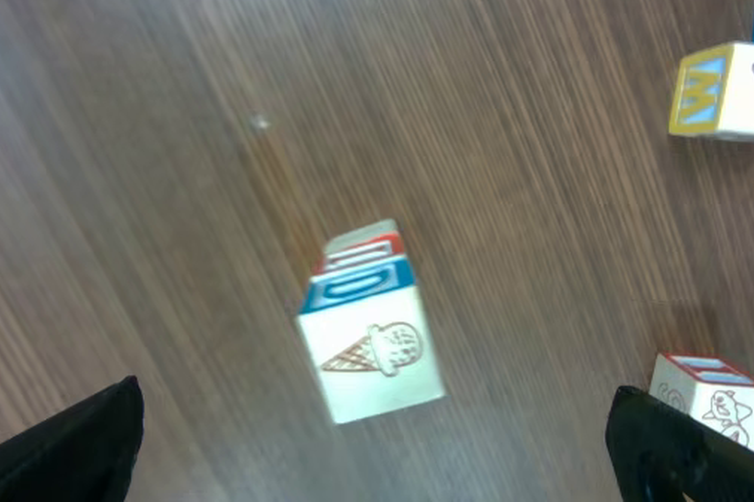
Question: Do we move right or left to line up with the cube at pixel <699, 383>?
Answer: Right.

Question: What's the distance between the gripper's fingertips and the red ice-cream-cone drawing at pixel <388, 350> (cm)?
Answer: 2 cm.

Question: Forward distance along the gripper's axis, fingertips to the cube at pixel <699, 383> (cm)?
Answer: 7 cm.

